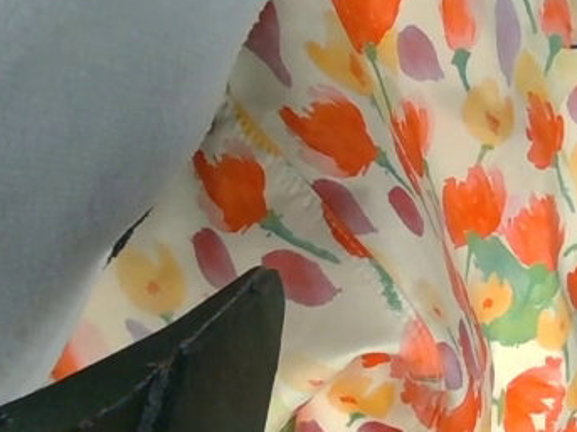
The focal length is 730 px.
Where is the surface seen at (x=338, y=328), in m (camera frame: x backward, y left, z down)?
(-0.213, -0.015, 0.032)

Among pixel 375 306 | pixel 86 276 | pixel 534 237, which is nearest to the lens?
pixel 86 276

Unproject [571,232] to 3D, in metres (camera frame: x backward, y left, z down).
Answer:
(-0.342, -0.139, 0.009)

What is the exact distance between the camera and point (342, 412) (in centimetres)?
29.5

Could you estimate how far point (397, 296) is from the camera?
0.719 feet

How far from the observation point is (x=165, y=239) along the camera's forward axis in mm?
245

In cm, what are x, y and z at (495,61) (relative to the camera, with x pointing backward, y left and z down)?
(-29.8, -8.8, -6.6)

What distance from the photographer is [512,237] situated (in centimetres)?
32.3

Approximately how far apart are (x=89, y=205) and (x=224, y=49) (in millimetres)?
33

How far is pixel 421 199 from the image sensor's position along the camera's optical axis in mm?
255

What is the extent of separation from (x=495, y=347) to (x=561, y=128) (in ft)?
0.37

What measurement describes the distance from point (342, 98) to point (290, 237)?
0.04 metres

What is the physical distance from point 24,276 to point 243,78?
0.418 feet

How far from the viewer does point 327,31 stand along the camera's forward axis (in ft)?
0.74

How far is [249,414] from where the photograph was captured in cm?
12.3

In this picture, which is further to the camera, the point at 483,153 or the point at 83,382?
the point at 483,153

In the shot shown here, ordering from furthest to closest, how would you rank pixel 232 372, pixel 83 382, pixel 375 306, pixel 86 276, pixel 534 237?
1. pixel 534 237
2. pixel 375 306
3. pixel 86 276
4. pixel 232 372
5. pixel 83 382

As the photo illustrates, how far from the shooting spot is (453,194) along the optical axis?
1.023 ft

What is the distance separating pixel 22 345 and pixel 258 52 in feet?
0.40

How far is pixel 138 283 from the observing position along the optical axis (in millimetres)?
249

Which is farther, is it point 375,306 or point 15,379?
point 375,306

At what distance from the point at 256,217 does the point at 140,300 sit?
0.159ft

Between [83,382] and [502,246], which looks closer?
[83,382]
